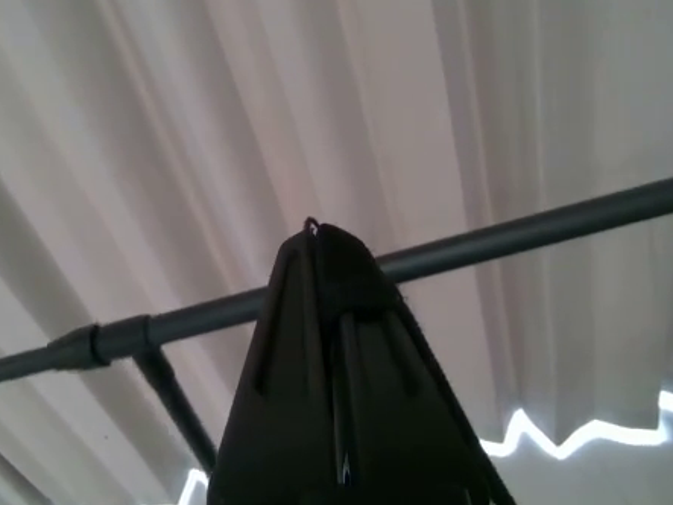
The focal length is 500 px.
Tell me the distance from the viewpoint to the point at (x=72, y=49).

74.5 centimetres

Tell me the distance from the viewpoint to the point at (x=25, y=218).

88.4 centimetres

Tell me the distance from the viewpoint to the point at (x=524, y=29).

79.3 centimetres

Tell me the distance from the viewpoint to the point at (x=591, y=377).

127.8 centimetres

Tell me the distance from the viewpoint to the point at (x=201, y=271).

99.6 centimetres

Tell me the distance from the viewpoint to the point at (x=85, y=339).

36.6 centimetres

